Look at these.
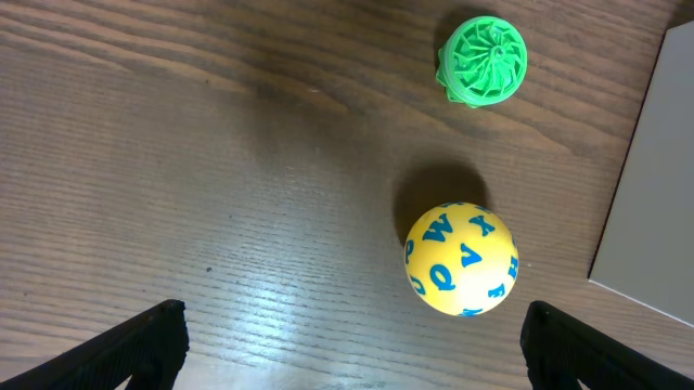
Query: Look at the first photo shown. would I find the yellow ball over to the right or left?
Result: right
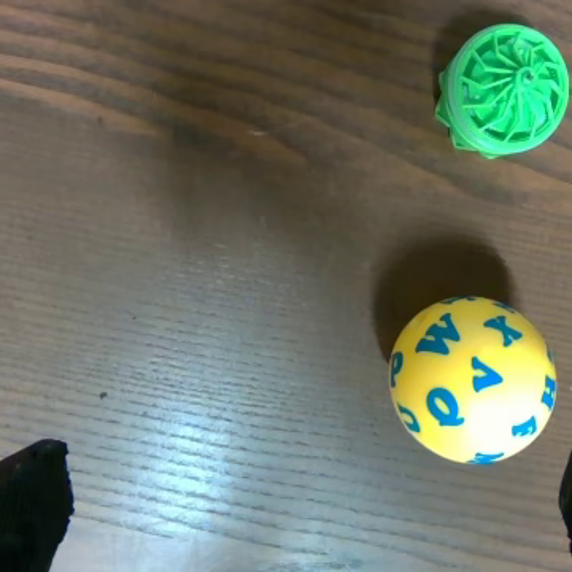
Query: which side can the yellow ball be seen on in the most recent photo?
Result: right
